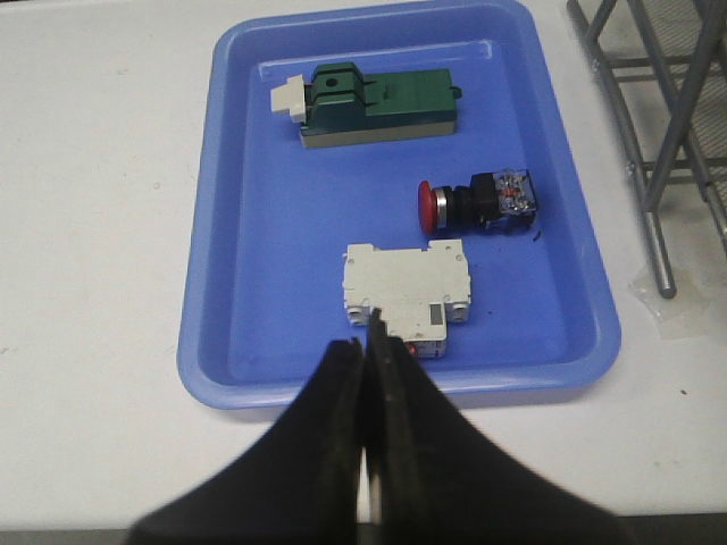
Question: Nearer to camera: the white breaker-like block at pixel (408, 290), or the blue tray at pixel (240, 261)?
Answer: The white breaker-like block.

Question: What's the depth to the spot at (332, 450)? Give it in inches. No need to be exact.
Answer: 3 inches.

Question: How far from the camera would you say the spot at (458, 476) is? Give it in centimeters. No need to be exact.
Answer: 7 centimeters.

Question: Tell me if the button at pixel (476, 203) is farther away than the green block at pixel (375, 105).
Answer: No.

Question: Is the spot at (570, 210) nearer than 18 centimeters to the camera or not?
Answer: No.

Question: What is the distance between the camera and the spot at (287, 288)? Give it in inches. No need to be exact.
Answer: 15 inches.

